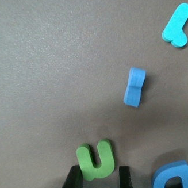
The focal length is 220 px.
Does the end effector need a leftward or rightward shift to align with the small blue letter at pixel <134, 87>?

right

